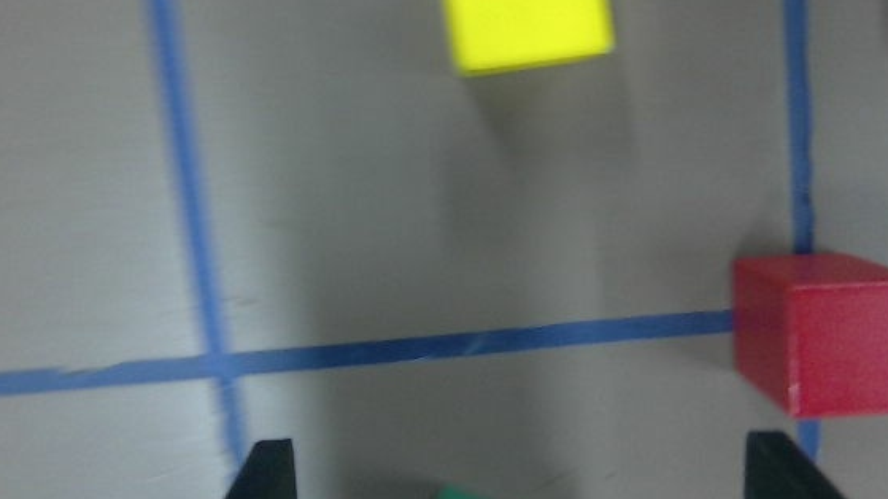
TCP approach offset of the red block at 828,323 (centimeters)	14.2
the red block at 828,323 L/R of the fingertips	right
